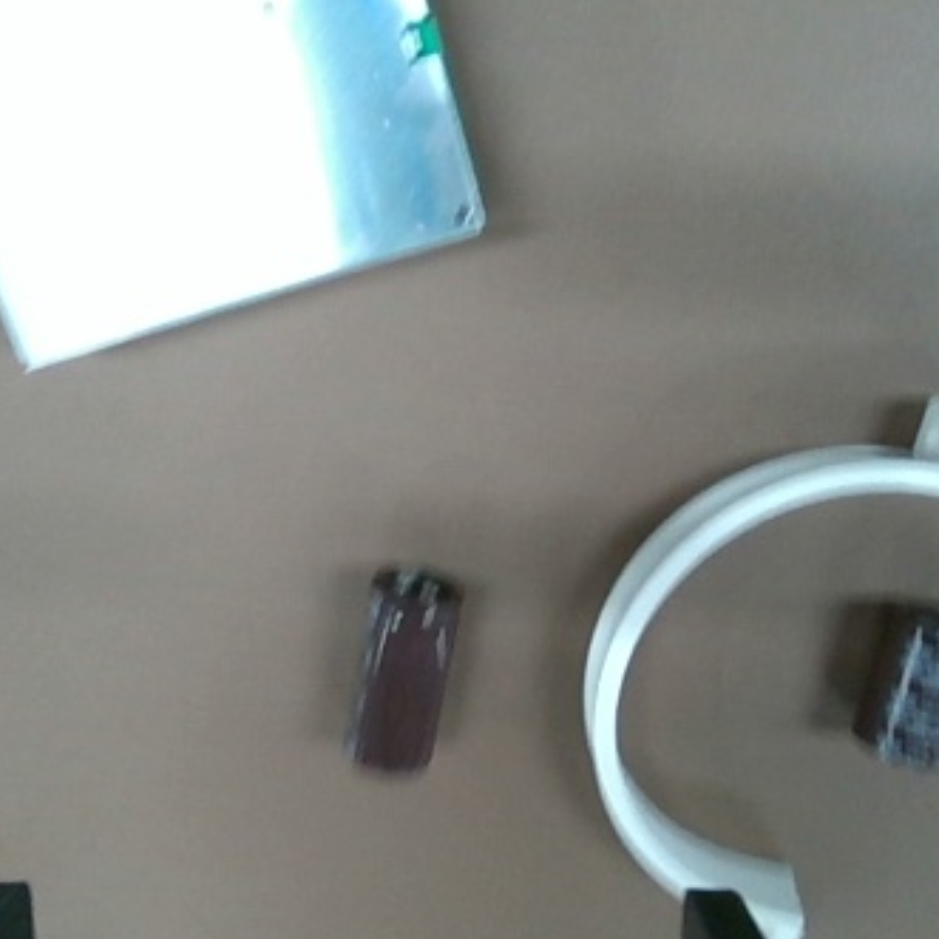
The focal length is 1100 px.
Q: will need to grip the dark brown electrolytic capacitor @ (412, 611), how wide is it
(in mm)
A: Approximately 25 mm.
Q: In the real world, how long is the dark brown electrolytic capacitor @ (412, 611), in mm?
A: Approximately 64 mm.
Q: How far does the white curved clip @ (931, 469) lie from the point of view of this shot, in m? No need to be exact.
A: Approximately 0.32 m.
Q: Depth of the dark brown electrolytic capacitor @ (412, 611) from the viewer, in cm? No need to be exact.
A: Approximately 34 cm.
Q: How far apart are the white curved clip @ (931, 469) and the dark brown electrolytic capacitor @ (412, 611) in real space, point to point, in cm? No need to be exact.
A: Approximately 16 cm.
